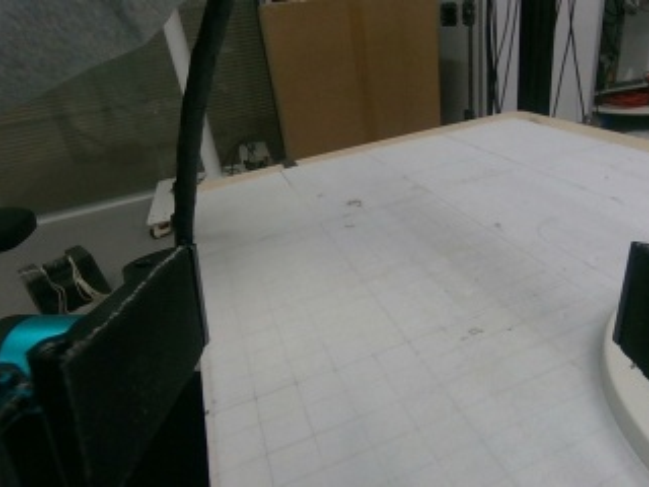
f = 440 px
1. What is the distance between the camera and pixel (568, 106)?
~165.6 centimetres
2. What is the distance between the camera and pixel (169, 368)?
~7.7 centimetres
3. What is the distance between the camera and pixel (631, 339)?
~7.9 centimetres
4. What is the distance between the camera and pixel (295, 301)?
~32.8 centimetres
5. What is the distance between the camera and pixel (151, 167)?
~280.7 centimetres
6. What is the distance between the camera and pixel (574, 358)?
~22.8 centimetres
